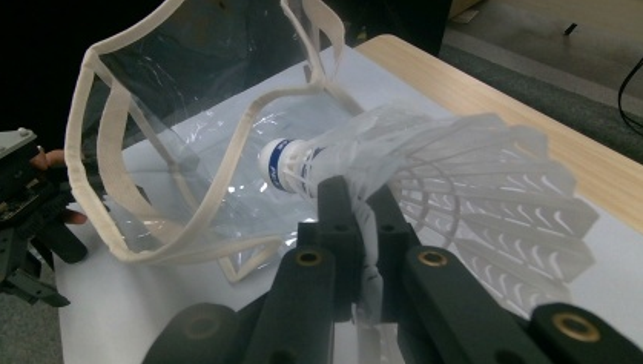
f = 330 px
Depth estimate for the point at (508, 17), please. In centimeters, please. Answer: 185.2
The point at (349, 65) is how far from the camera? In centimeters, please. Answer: 52.8
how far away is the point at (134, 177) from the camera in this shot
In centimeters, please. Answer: 44.2
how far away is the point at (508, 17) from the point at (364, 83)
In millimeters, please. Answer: 1846
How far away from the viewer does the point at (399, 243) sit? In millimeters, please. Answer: 77
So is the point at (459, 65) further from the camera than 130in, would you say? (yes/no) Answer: No.
